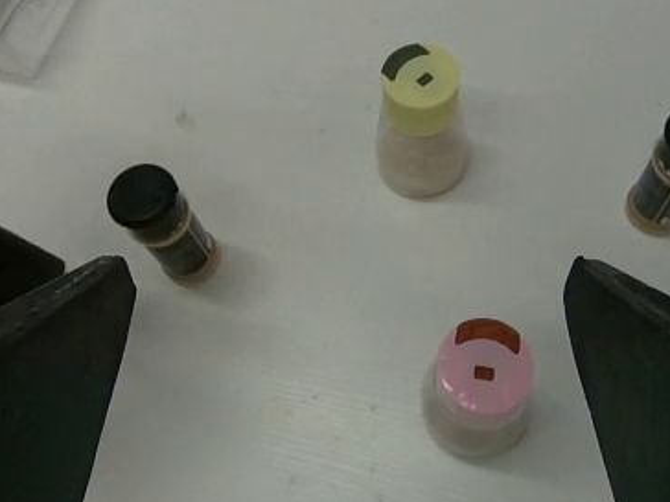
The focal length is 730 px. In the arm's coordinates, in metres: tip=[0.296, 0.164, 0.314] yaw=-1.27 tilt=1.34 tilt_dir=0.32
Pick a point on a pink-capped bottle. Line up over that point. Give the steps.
Pink-capped bottle: pixel (481, 388)
Where the gripper would land: (400, 455)
Offset right in the picture ≈ 0.043 m
Offset up in the picture ≈ 0.017 m
Picture right, in the arm's axes = (cos(yaw), sin(yaw)) = (cos(-1.27), sin(-1.27)) = (0.296, -0.955)
Picture up, in the arm's axes = (-sin(yaw), cos(yaw)) = (0.955, 0.296)
Move = offset right · picture right + offset up · picture up = 0.043 · (0.296, -0.955) + 0.017 · (0.955, 0.296) = (0.029, -0.036) m
Goal = tip + move = (0.296, 0.164) + (0.029, -0.036) = (0.325, 0.128) m
Distance to move = √(0.029² + (-0.036)²) = 0.046 m
Lined up before moving (within 0.02 m)? 0.046 ≥ 0.02, so no
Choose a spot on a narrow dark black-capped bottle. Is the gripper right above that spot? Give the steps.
Narrow dark black-capped bottle: pixel (162, 223)
Where the gripper would land: (400, 455)
Offset right in the picture ≈ -0.125 m
Offset up in the picture ≈ 0.113 m
Picture right, in the arm's axes = (cos(yaw), sin(yaw)) = (cos(-1.27), sin(-1.27)) = (0.296, -0.955)
Picture up, in the arm's axes = (-sin(yaw), cos(yaw)) = (0.955, 0.296)
Move = offset right · picture right + offset up · picture up = -0.125 · (0.296, -0.955) + 0.113 · (0.955, 0.296) = (0.071, 0.153) m
Goal = tip + move = (0.296, 0.164) + (0.071, 0.153) = (0.367, 0.317) m
Distance to move = √(0.071² + 0.153²) = 0.169 m
Lined up (within 0.02 m)? 0.169 ≥ 0.02, so no
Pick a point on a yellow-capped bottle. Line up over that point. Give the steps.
Yellow-capped bottle: pixel (420, 120)
Where the gripper would land: (400, 455)
Offset right in the picture ≈ 0.022 m
Offset up in the picture ≈ 0.173 m
Picture right, in the arm's axes = (cos(yaw), sin(yaw)) = (cos(-1.27), sin(-1.27)) = (0.296, -0.955)
Picture up, in the arm's axes = (-sin(yaw), cos(yaw)) = (0.955, 0.296)
Move = offset right · picture right + offset up · picture up = 0.022 · (0.296, -0.955) + 0.173 · (0.955, 0.296) = (0.172, 0.030) m
Goal = tip + move = (0.296, 0.164) + (0.172, 0.030) = (0.468, 0.194) m
Distance to move = √(0.172² + 0.030²) = 0.175 m
Lined up before moving (within 0.02 m)? 0.175 ≥ 0.02, so no
